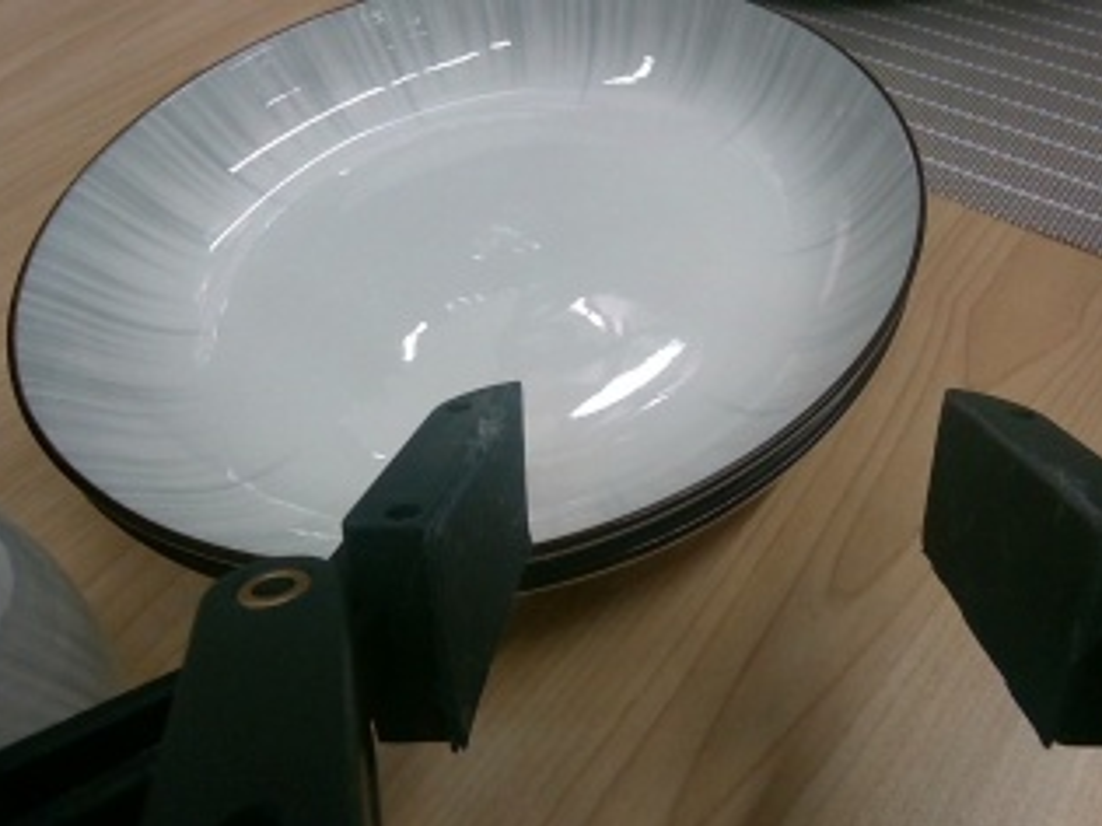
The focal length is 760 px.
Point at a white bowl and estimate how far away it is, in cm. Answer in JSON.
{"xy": [575, 197], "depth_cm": 19.3}
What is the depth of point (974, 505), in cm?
9.0
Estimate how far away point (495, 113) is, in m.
0.212
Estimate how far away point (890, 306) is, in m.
0.128
